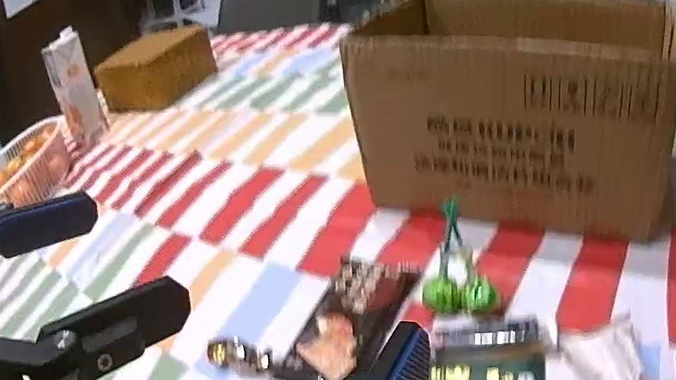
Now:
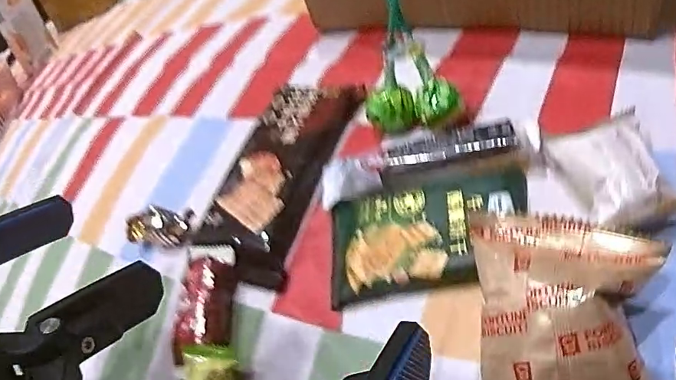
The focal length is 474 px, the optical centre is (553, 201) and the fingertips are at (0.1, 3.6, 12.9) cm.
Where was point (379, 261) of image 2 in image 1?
out of view
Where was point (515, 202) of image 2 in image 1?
out of view
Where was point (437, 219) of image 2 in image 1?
out of view
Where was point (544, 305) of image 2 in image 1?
out of view
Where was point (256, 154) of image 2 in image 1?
[330, 315]
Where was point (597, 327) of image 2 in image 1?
out of view
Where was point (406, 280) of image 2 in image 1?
out of view
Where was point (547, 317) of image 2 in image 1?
out of view
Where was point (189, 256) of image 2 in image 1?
out of view
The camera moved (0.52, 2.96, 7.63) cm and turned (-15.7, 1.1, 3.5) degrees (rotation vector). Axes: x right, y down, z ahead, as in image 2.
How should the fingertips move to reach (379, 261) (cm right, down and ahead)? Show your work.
Same point in image 1: out of view, so can't triangulate
Estimated depth: about 17.8 cm
Right of the camera: about -6.9 cm
Down from the camera: about 2.4 cm
From the fingertips = (right, down, depth) - fingertips = (-6.9, 2.4, 17.8) - (0.1, 3.6, 12.9) = (-7.0, -1.2, 4.9) cm
If I closed now, would that point be between the fingertips? no
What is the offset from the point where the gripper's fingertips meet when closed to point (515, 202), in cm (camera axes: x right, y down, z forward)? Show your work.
Same point in image 1: out of view, so can't triangulate
Estimated depth: about 19.4 cm
Right of the camera = (x - centre x) * depth / focal length = (515 - 553) * 19.4 / 474 = -1.6 cm
Down from the camera = (y - centre y) * depth / focal length = (202 - 201) * 19.4 / 474 = 0.0 cm
From the fingertips = (right, down, depth) - fingertips = (-1.6, 0.0, 19.4) - (0.1, 3.6, 12.9) = (-1.7, -3.6, 6.5) cm
If I closed now, would that point be between the fingertips? no
